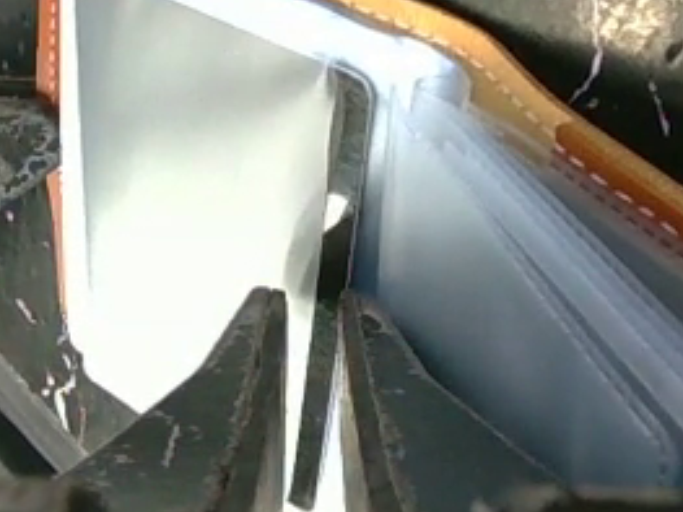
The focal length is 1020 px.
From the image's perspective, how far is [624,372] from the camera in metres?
0.11

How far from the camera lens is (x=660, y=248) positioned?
108mm

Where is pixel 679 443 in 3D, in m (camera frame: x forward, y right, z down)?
(0.102, 0.033, 0.018)

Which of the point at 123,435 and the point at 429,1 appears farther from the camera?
the point at 429,1

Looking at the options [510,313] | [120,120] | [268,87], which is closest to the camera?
[510,313]

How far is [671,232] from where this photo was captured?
4.25 inches

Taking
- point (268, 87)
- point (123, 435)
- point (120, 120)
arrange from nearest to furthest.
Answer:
1. point (123, 435)
2. point (268, 87)
3. point (120, 120)

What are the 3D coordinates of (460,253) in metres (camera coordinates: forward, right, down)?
(0.122, 0.014, 0.000)

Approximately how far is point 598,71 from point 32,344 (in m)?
0.18

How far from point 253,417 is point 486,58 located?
0.164ft

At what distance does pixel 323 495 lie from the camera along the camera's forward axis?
18.2 cm

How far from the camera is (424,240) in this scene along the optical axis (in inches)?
5.00

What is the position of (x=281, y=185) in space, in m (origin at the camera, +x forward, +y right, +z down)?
(0.143, -0.008, -0.010)

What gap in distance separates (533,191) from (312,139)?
0.116 ft

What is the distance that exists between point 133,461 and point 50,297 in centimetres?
15.3

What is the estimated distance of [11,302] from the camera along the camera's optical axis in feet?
0.81

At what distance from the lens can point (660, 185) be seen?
0.355ft

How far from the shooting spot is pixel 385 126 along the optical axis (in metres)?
0.13

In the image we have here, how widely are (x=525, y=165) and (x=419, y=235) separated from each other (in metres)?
0.02

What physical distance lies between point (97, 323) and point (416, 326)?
0.08 m

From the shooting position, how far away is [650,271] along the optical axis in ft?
0.35

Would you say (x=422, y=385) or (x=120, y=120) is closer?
(x=422, y=385)

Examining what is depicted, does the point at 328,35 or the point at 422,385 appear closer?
the point at 422,385
